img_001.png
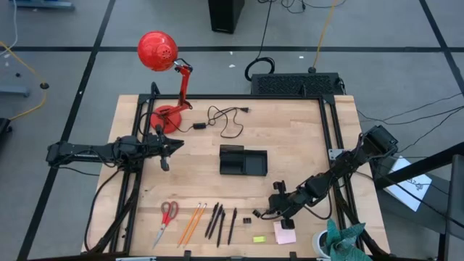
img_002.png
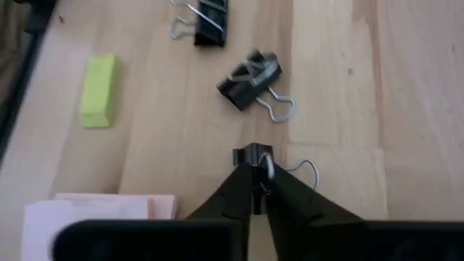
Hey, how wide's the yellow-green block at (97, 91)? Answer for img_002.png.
2.3cm or so.
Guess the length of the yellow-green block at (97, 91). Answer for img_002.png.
Probably 4.8cm.
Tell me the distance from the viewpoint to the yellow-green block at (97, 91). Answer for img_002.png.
Looks like 14.7cm.
